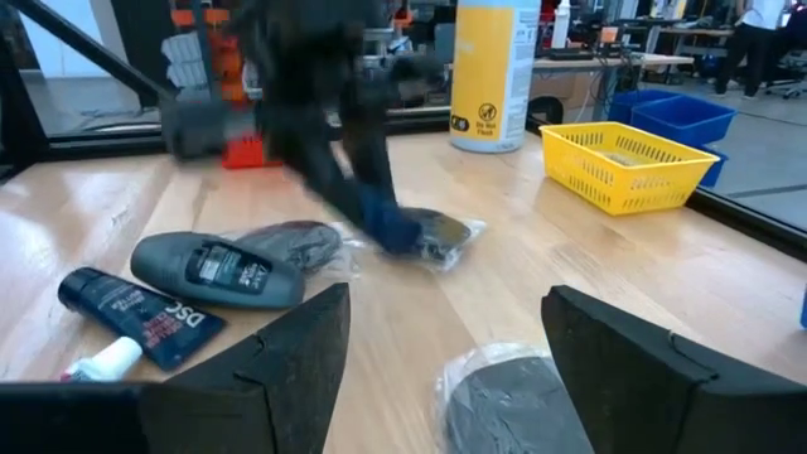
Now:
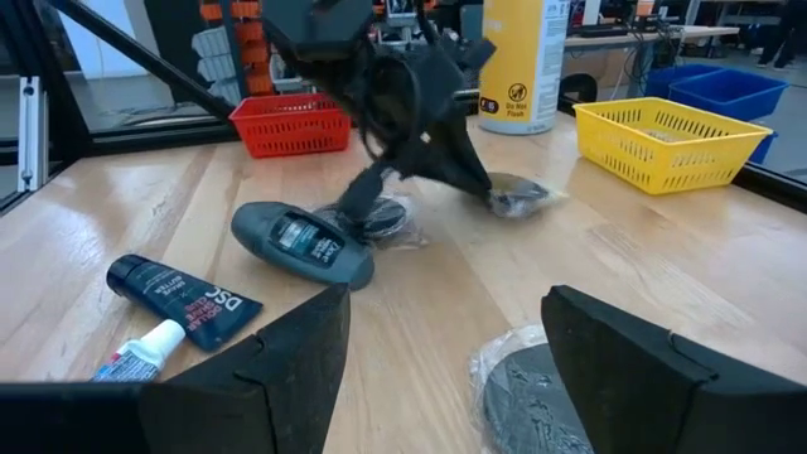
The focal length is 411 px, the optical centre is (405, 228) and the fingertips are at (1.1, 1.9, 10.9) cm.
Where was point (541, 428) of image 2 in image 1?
[501, 446]
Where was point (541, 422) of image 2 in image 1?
[501, 439]
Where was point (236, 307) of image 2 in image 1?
[197, 323]
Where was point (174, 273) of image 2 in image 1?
[133, 287]
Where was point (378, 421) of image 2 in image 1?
[341, 440]
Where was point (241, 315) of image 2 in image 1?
[202, 332]
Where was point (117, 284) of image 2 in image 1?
[70, 298]
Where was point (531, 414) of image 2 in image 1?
[492, 432]
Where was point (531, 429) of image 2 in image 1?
[492, 447]
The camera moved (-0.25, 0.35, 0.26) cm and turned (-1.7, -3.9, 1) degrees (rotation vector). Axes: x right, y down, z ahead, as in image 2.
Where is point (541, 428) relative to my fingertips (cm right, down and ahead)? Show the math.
Same point in image 1: (501, 446)
Lens distortion: small
With the camera's turn undone = (501, 446) rotated by (1.7, 3.9, -1) degrees = (533, 433)
Disparity in x = 533 − 541 = -8 px, too small to triangulate
Depth ≈ 18.3 cm
Right of the camera = (x − centre x) × depth / focal length = (541 − 405) × 18.3 / 411 = 6.1 cm
Down from the camera = (y − centre y) × depth / focal length = (428 − 228) × 18.3 / 411 = 8.9 cm
Offset = (right, down, depth) − fingertips = (6.1, 8.9, 18.3) − (1.1, 1.9, 10.9) = (5.0, 7.0, 7.4) cm
Would the fingertips close on that exact spot? no
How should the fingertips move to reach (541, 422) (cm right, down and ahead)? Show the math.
Same point in image 1: (501, 439)
Lens distortion: small
With the camera's turn undone = (501, 439) rotated by (1.7, 3.9, -1) degrees = (533, 426)
Disparity in x = 533 − 541 = -8 px, too small to triangulate
Depth ≈ 18.5 cm
Right of the camera = (x − centre x) × depth / focal length = (541 − 405) × 18.5 / 411 = 6.1 cm
Down from the camera = (y − centre y) × depth / focal length = (422 − 228) × 18.5 / 411 = 8.7 cm
Offset = (right, down, depth) − fingertips = (6.1, 8.7, 18.5) − (1.1, 1.9, 10.9) = (5.0, 6.8, 7.6) cm
Would the fingertips close on that exact spot? no
